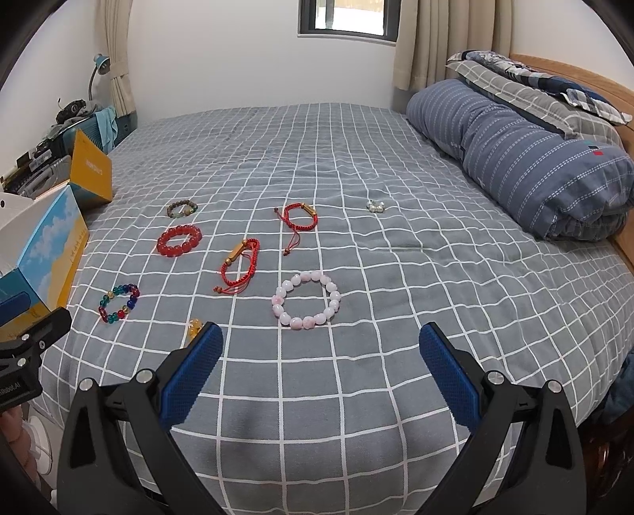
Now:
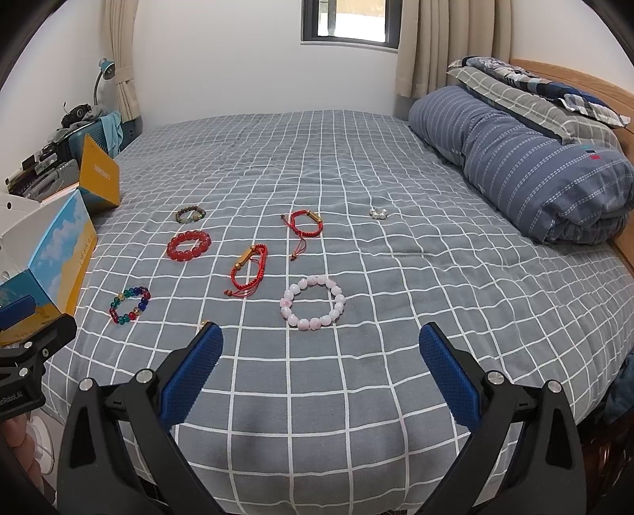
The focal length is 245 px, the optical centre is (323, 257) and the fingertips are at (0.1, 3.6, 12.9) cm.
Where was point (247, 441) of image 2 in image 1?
[237, 447]
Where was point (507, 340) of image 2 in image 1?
[510, 339]
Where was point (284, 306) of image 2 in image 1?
[276, 303]
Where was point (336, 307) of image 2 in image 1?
[331, 305]
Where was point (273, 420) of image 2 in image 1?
[264, 426]
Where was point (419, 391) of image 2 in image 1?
[418, 394]
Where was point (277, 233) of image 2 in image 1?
[270, 227]
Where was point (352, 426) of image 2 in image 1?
[347, 432]
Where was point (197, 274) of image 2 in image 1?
[187, 270]
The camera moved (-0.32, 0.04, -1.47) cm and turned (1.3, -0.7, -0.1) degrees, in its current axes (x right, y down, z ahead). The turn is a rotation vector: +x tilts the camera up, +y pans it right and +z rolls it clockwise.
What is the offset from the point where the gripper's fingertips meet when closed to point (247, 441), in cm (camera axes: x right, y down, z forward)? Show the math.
In image 1: (237, 447)
Lens distortion: too large to triangulate
Depth ≈ 14.7 cm
Right of the camera ≈ -6.1 cm
Down from the camera ≈ 14.6 cm
Offset = (right, down, depth) − fingertips = (-6.1, 14.6, 14.7) − (0.1, 3.6, 12.9) = (-6.2, 11.0, 1.8) cm
Between the fingers? no
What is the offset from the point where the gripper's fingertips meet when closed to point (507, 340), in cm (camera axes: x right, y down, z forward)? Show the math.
In image 1: (510, 339)
Lens distortion: too large to triangulate
Depth ≈ 21.8 cm
Right of the camera ≈ 22.0 cm
Down from the camera ≈ 9.8 cm
Offset = (right, down, depth) − fingertips = (22.0, 9.8, 21.8) − (0.1, 3.6, 12.9) = (21.9, 6.2, 8.9) cm
Between the fingers? no
